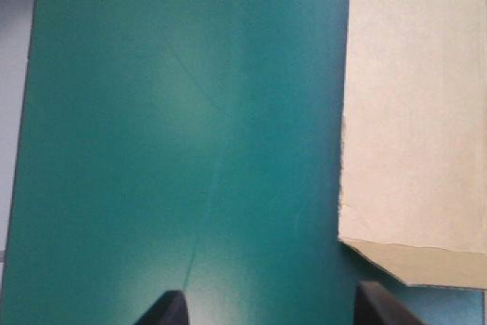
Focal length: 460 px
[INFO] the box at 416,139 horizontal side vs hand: Right
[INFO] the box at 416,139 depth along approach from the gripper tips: 0.220 m
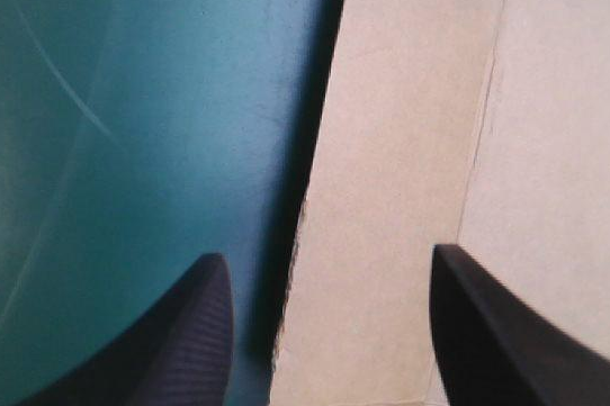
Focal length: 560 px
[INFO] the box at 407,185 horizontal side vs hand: Right
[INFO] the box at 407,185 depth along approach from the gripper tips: 0.166 m
